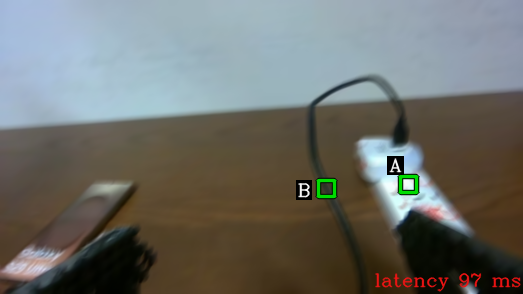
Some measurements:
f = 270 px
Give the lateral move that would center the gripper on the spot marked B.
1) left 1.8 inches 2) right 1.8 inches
2)
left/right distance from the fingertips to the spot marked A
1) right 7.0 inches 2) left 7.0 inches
1)
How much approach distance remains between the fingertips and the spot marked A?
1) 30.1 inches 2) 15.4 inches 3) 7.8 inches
3)
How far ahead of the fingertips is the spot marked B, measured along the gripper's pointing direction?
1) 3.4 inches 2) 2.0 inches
1)
